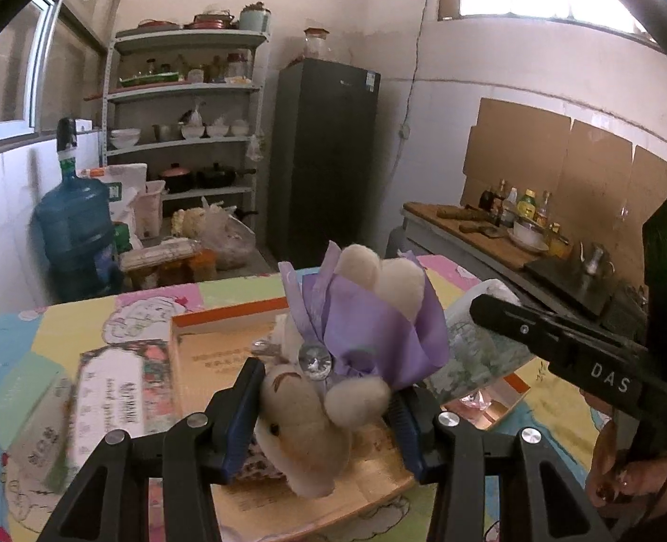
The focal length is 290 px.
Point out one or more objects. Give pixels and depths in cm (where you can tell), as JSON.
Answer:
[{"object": "dark fridge", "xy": [321, 157], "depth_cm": 176.4}, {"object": "shelf rack", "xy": [185, 115], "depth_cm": 156.9}, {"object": "orange-rimmed box", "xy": [232, 315], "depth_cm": 29.3}, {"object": "water jug", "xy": [74, 232]}, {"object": "purple dress", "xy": [340, 360], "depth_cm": 9.1}]

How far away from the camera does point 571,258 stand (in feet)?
3.071

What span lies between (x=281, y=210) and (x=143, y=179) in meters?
1.057

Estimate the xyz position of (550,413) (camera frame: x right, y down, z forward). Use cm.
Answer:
(24.8, 15.5, 22.9)

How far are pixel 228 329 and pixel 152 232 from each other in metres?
1.148

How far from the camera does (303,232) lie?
1.963 metres

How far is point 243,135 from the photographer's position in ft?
5.415

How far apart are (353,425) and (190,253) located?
0.882 m

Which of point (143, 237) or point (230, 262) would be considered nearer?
point (230, 262)

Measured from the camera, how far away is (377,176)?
211.3 centimetres

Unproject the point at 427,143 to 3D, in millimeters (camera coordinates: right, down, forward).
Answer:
(606, -821, 1672)

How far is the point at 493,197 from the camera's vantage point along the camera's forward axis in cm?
130.7

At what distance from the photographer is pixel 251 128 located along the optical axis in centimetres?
168.3

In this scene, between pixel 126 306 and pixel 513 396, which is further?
pixel 126 306

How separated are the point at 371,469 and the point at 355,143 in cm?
191.4

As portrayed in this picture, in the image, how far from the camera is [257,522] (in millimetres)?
130

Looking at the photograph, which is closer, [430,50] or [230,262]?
[230,262]

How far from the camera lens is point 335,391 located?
3.40 inches
